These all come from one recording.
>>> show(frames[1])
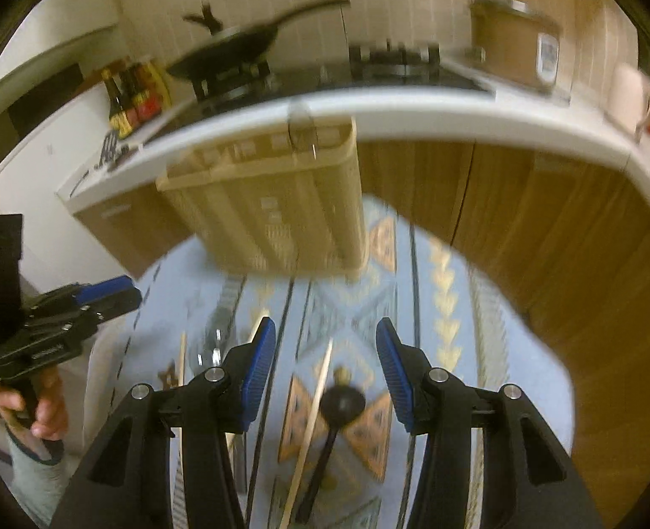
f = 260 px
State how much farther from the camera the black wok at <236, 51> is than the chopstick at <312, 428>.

207 mm

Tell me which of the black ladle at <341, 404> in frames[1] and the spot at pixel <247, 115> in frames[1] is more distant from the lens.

the spot at pixel <247, 115> in frames[1]

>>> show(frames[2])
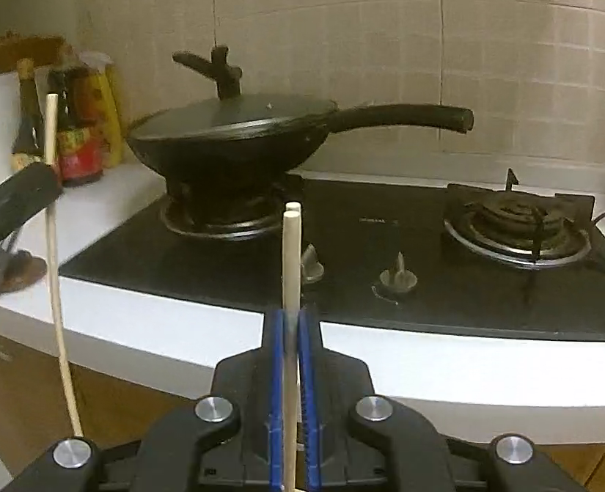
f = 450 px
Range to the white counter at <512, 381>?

338 mm

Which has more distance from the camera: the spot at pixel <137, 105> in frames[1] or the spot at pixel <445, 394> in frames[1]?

the spot at pixel <137, 105> in frames[1]

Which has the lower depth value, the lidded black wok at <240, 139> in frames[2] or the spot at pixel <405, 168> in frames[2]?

the lidded black wok at <240, 139> in frames[2]

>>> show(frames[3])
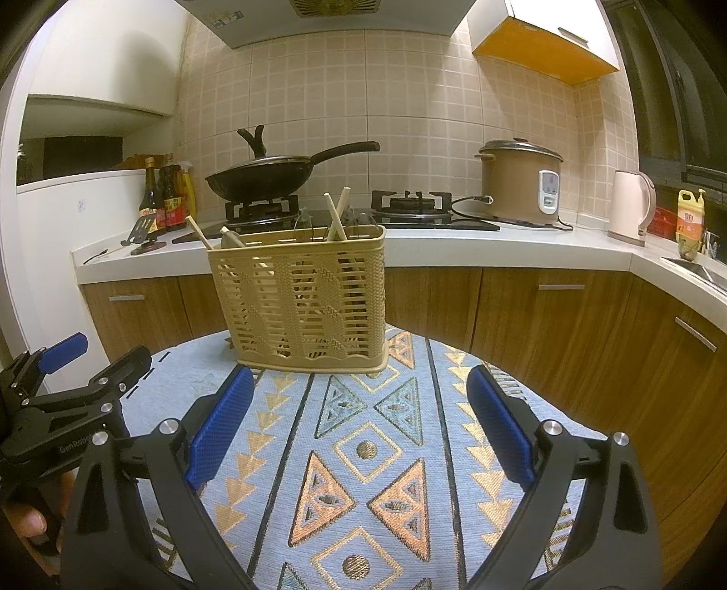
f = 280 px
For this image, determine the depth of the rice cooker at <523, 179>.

620 mm

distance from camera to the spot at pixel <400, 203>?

695 mm

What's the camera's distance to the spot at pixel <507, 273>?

477 mm

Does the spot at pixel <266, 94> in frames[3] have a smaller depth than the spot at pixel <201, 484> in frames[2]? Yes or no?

no

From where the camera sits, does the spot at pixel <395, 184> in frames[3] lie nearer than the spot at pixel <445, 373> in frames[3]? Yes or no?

no

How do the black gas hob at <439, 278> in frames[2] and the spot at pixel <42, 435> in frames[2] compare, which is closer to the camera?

the black gas hob at <439, 278> in frames[2]

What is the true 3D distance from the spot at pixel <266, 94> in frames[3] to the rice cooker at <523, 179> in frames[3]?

936 mm

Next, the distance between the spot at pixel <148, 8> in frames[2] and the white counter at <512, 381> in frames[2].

949 mm

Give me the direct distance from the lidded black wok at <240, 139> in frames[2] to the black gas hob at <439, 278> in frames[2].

272 mm

